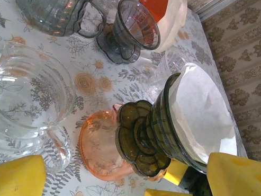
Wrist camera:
To bring the tool in line with the white paper cone filter seen at (199, 113), nudge it right.
From the viewpoint of this photo, the white paper cone filter seen at (199, 113) is 21.4 centimeters away.
